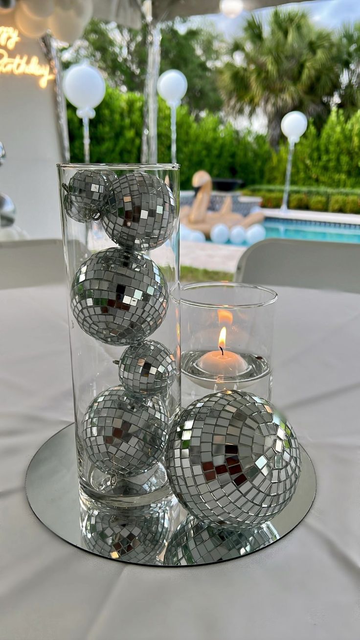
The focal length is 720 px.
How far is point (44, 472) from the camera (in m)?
0.610
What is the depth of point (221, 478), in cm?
49.2
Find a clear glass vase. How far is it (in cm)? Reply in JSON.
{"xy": [122, 322], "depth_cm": 54.8}
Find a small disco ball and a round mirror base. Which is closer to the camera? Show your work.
Small disco ball: pixel (233, 459), depth: about 49.2 cm
Round mirror base: pixel (146, 521), depth: about 54.1 cm
Depths: 49.2 < 54.1
Closer: small disco ball
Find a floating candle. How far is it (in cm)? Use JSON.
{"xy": [222, 360], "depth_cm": 65.5}
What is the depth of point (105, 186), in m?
0.536
